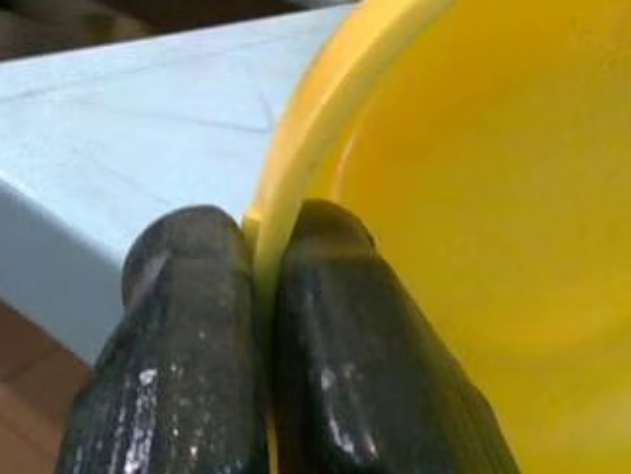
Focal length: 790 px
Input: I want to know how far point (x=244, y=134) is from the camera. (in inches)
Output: 12.0 inches.
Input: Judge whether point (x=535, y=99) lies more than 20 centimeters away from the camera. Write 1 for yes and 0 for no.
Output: 0
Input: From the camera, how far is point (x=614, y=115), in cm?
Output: 13.9 centimeters.
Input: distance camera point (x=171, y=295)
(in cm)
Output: 6.9 centimeters.
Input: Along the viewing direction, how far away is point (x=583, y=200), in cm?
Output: 14.4 centimeters.
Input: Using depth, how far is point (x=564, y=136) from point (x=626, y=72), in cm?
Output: 1.4 centimeters.
